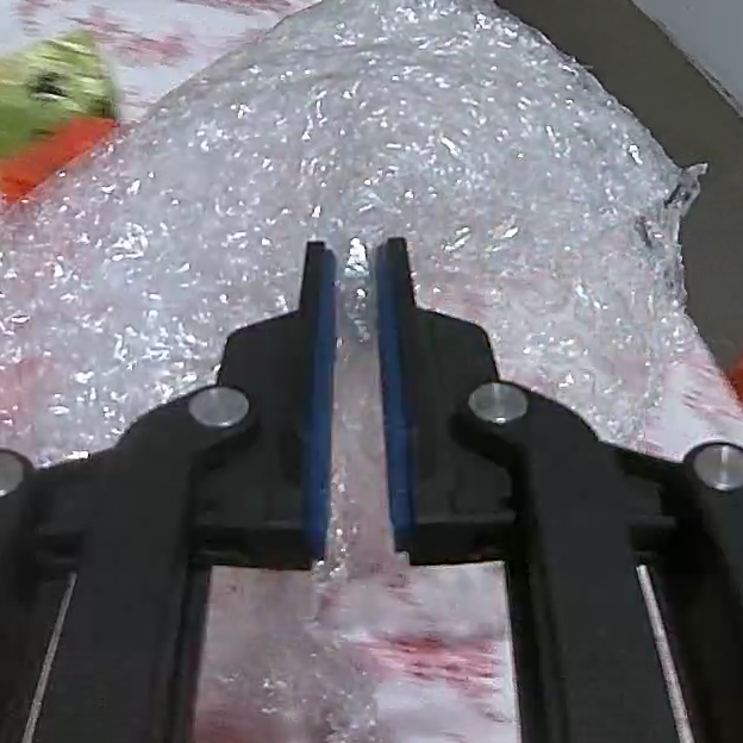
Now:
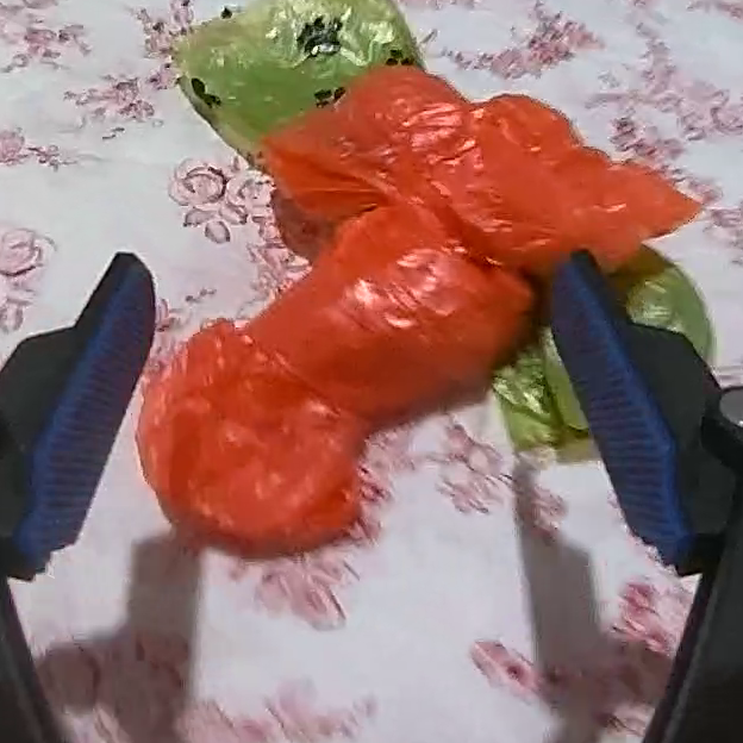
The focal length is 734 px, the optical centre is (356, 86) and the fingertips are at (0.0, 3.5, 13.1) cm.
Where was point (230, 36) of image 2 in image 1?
out of view
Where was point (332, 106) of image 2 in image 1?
[42, 144]
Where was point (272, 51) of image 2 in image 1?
[10, 96]
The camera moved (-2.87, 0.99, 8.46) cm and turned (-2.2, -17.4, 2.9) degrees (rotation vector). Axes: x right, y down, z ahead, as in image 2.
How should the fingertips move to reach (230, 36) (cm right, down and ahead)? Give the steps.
Match in image 1: out of view, so can't triangulate
Depth ~ 25.3 cm
Right of the camera = (x - centre x) * depth / focal length = (230 - 356) * 25.3 / 734 = -4.3 cm
Down from the camera = (y - centre y) * depth / focal length = (36 - 86) * 25.3 / 734 = -1.7 cm
From the fingertips = (right, down, depth) - fingertips = (-4.3, -1.7, 25.3) - (0.0, 3.5, 13.1) = (-4.3, -5.2, 12.2) cm
Would closing now pinch that exact spot? no
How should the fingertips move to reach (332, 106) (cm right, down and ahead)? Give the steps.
Match in image 1: (42, 144)
Lens distortion: too large to triangulate
Depth ~ 20.3 cm
Right of the camera = (x - centre x) * depth / focal length = (332 - 356) * 20.3 / 734 = -0.7 cm
Down from the camera = (y - centre y) * depth / focal length = (106 - 86) * 20.3 / 734 = 0.6 cm
From the fingertips = (right, down, depth) - fingertips = (-0.7, 0.6, 20.3) - (0.0, 3.5, 13.1) = (-0.7, -2.9, 7.2) cm
Would closing now pinch that exact spot? no
